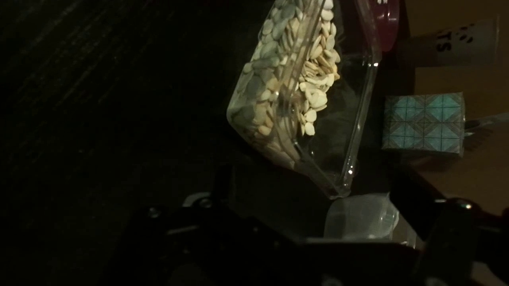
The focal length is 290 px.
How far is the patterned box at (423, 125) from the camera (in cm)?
53.3
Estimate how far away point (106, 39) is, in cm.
15.8
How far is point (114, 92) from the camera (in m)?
0.16
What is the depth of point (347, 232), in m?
0.36
